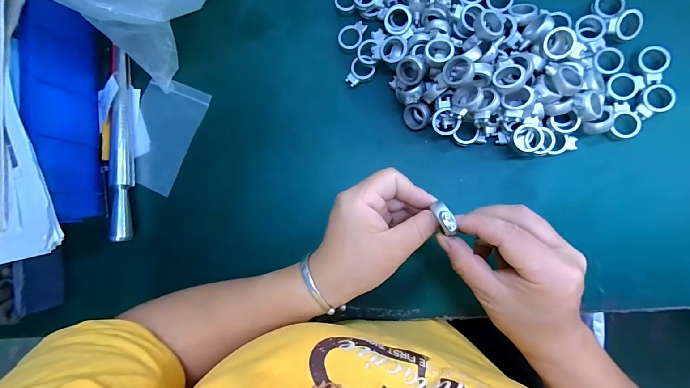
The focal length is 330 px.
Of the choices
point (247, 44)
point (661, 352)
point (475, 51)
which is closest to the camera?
point (475, 51)

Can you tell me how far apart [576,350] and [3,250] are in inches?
19.25

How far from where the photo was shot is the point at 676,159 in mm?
300

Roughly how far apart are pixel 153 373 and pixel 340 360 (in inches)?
4.60

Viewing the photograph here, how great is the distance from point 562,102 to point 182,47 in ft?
1.301

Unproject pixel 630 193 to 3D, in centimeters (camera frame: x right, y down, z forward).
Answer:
(27.0, 0.0, 30.8)

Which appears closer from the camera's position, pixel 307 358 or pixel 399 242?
pixel 307 358

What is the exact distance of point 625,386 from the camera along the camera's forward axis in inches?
9.27

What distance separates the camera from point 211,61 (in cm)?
37.2

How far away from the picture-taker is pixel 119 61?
370 millimetres

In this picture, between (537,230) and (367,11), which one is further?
(367,11)

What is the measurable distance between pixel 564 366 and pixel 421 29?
0.302 metres

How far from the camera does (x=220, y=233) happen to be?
14.41 inches

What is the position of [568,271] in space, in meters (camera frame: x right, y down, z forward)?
(0.138, 0.047, 0.201)

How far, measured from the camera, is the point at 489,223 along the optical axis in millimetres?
223

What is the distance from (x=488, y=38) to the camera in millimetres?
295

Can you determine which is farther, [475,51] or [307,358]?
[475,51]

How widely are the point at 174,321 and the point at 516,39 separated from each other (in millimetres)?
384

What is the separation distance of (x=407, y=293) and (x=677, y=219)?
0.842ft

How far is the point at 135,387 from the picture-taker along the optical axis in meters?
0.185

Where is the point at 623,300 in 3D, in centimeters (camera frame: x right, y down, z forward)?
(25.3, 9.7, 29.7)

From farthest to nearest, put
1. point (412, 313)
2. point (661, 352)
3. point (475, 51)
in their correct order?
point (661, 352) → point (412, 313) → point (475, 51)

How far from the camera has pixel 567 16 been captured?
1.017 feet
